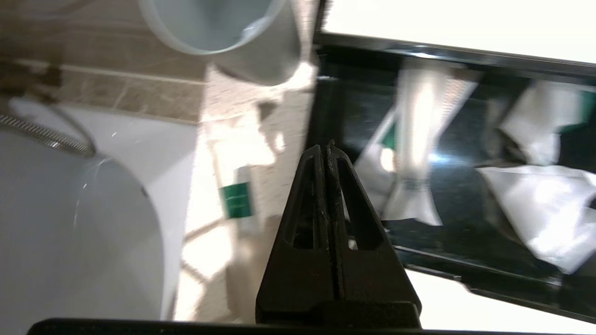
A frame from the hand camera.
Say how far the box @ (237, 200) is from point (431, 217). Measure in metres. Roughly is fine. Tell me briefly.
From the box @ (237, 200) to point (431, 217) it is 0.15m.

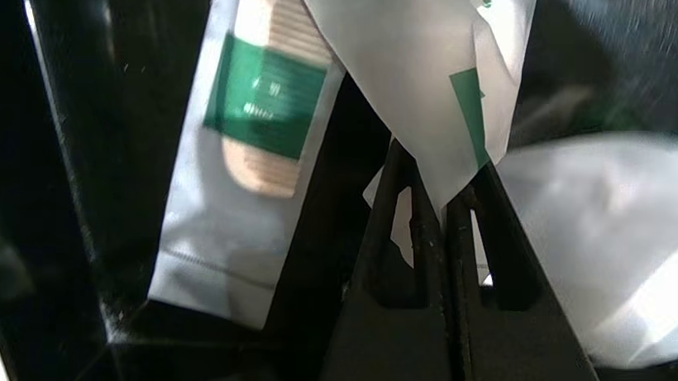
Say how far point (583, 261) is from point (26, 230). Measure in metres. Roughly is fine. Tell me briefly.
From point (583, 261) to point (26, 230) it is 0.15m.

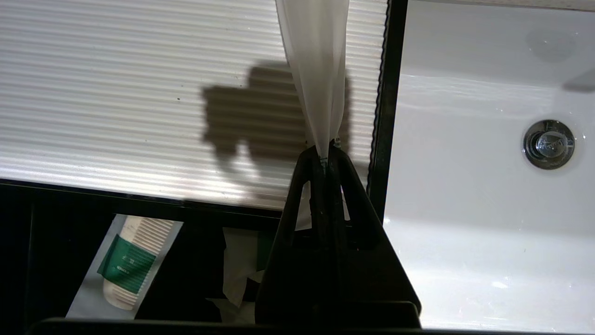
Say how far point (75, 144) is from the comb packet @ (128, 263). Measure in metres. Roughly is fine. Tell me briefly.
From point (75, 144) to the comb packet @ (128, 263) it is 0.08m.

